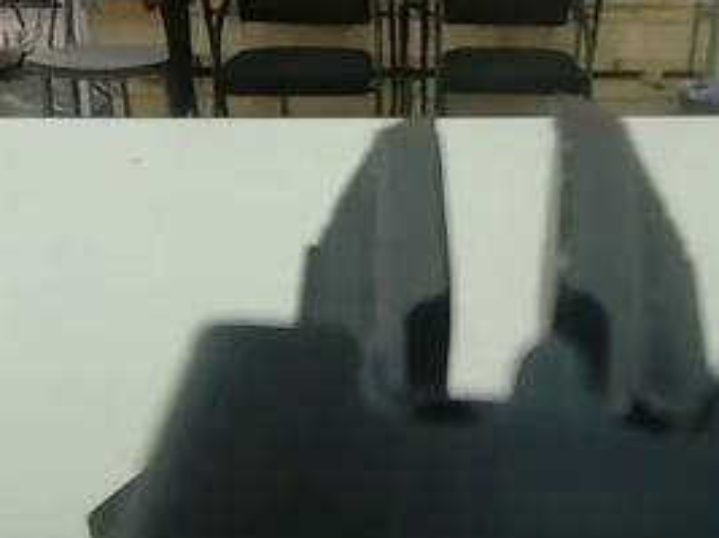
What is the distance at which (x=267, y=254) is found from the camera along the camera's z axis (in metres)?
0.416

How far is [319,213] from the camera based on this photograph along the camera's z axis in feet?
1.519

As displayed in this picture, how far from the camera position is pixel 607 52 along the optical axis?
272.2cm

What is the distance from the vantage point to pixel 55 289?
0.393 m

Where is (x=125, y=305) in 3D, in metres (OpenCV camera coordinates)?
(-0.101, 0.015, 0.375)

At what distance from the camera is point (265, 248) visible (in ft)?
1.390

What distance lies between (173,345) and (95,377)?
31mm

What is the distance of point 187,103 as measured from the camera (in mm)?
2400

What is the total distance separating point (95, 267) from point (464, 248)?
180 mm

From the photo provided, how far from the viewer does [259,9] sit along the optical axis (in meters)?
2.469

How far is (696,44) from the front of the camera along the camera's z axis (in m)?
2.676

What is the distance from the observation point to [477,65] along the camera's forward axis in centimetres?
250.3

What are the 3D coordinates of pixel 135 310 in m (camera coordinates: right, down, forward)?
(-0.095, 0.017, 0.368)

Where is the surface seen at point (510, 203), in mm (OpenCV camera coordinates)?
(90, -39, 467)
